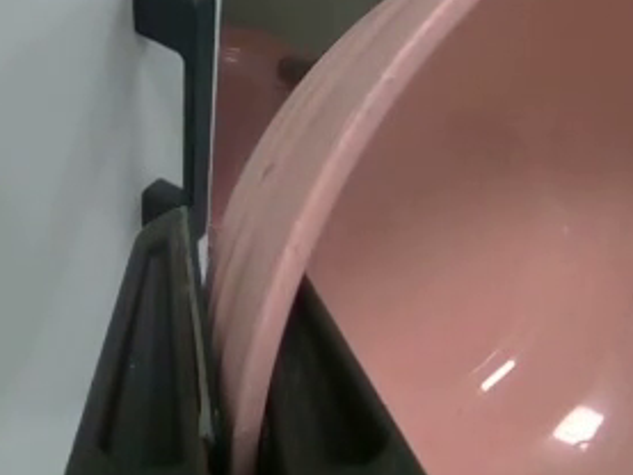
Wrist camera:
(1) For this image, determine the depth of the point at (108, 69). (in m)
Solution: 0.181m
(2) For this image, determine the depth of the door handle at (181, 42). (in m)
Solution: 0.179m
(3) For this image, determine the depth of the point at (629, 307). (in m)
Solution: 0.168m
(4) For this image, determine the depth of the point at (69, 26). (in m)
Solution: 0.162m
